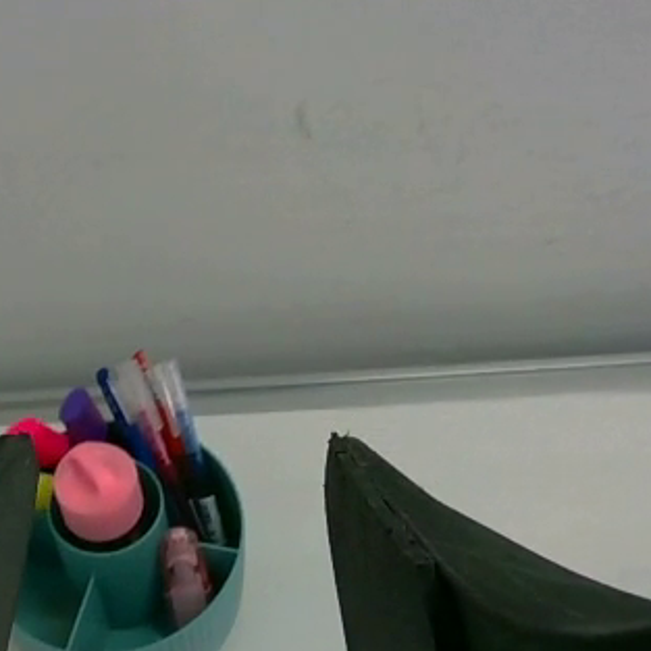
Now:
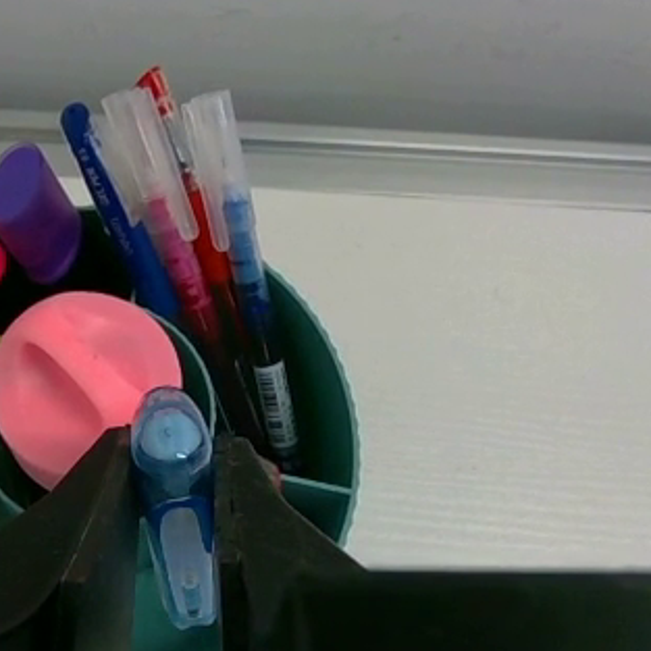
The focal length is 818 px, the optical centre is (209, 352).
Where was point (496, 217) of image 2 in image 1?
[364, 421]
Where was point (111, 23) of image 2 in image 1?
[123, 334]
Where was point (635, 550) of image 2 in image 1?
hidden
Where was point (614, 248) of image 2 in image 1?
[442, 432]
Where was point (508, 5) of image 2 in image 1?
[350, 300]
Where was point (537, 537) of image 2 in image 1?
hidden
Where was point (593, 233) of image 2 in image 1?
[428, 425]
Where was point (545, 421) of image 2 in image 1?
hidden
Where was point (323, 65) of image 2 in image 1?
[252, 345]
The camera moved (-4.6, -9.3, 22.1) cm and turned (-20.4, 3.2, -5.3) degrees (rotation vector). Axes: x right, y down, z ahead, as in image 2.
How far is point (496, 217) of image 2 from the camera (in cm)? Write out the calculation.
Same point in image 1: (364, 421)
Lens distortion: small
With the camera's turn undone = (364, 421) rotated by (20.4, -3.2, 5.3) degrees = (327, 138)
Disparity in x = 327 − 496 = -169 px
Pixels from centre = 327 − 209 = 118 px
Depth = (focal length × move right − pixels from centre × move ahead) ÷ disparity = (818 × (-4.6) − 118 × 22.1) ÷ (-169) = (-3762.8 − 2607.8) ÷ (-169) = -6370.6 ÷ (-169) = 37.7 cm
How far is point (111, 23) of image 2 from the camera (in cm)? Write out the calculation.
Same point in image 1: (123, 334)
Lens distortion: small
With the camera's turn undone = (123, 334) rotated by (20.4, -3.2, 5.3) degrees = (84, 15)
Disparity in x = 84 − 111 = -27 px
Pixels from centre = 84 − 209 = -125 px
Depth = (focal length × move right − pixels from centre × move ahead) ÷ disparity = (818 × (-4.6) − (-125) × 22.1) ÷ (-27) = (-3762.8 − (-2762.5)) ÷ (-27) = -1000.3 ÷ (-27) = 37.0 cm
